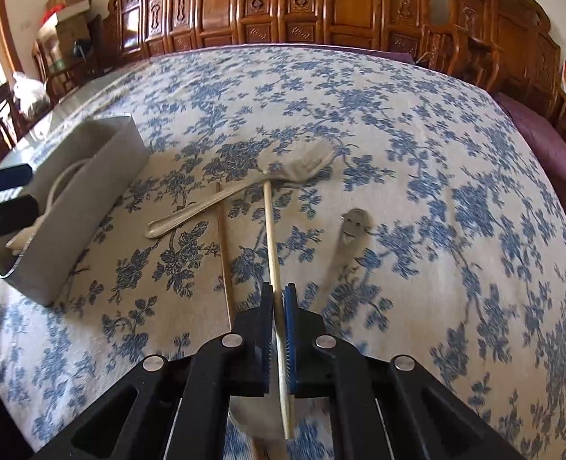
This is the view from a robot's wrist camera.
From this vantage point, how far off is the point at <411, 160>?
approximately 0.221 m
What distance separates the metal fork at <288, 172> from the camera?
approximately 0.216 m
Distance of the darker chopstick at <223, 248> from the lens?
approximately 0.173 m
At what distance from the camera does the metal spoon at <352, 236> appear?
approximately 0.173 m
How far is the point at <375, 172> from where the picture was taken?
approximately 0.211 m
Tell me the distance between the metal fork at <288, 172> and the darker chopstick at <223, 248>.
approximately 0.089 m
